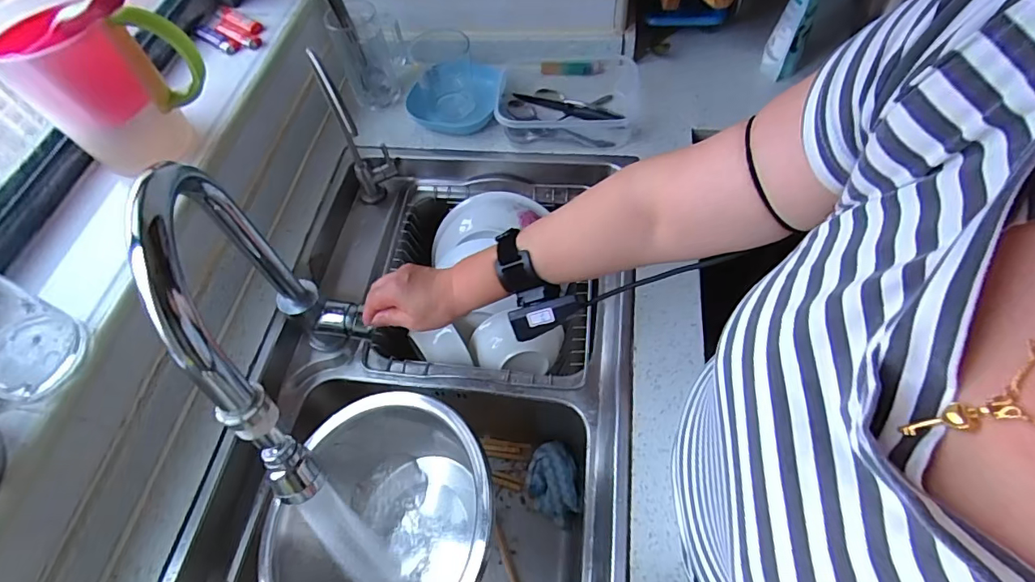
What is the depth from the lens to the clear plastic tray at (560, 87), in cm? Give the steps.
Edge pixels: (493, 110), (640, 110)
Actual size across the line of sight ≈ 22.0 cm
Apparent size = 640 − 493 = 147 px
Focal length ≈ 490 px
Distance = focal length × actual size ÷ apparent size = 490 × 22.0 ÷ 147 = 73.3 cm
